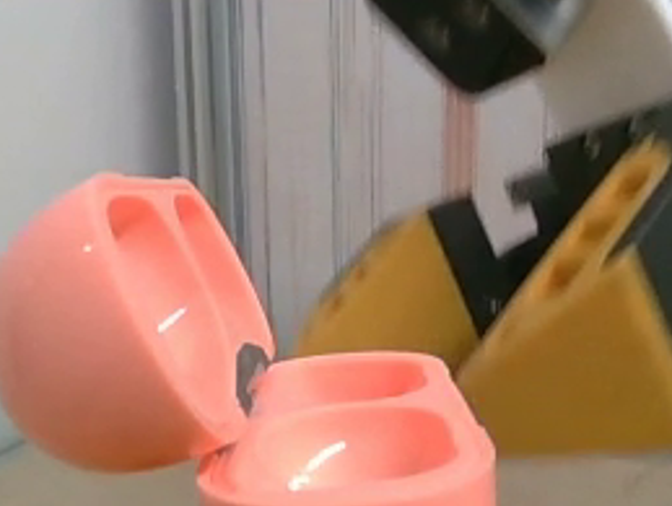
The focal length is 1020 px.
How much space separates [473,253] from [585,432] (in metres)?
0.108

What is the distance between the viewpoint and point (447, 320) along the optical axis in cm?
26.6

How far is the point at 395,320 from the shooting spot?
260 millimetres

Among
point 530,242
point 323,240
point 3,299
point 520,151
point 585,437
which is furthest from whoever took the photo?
point 323,240

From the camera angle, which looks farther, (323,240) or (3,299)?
(323,240)

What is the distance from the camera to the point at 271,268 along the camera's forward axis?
37.75 inches

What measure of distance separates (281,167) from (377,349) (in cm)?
68.3

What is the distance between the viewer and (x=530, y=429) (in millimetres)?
170

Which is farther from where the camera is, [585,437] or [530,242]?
[530,242]

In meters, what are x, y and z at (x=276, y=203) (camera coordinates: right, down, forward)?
(-0.055, -0.046, 0.941)

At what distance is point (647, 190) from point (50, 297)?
0.425ft

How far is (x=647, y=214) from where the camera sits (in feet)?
0.553

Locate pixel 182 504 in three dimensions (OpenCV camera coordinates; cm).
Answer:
(-10.2, 16.7, 68.6)

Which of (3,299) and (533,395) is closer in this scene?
(3,299)

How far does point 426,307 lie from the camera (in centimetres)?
26.4

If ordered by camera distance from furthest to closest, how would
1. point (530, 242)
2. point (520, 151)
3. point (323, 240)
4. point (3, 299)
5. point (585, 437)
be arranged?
point (323, 240) > point (520, 151) > point (530, 242) > point (585, 437) > point (3, 299)

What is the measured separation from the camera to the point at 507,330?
175 mm

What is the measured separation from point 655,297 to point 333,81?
738mm

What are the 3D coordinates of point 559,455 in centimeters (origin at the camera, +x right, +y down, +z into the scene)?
(3.7, 3.4, 17.0)

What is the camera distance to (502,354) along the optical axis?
16.9 cm

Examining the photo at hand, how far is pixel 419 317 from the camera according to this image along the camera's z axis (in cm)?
26.3

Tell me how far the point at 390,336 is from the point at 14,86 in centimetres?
65.4
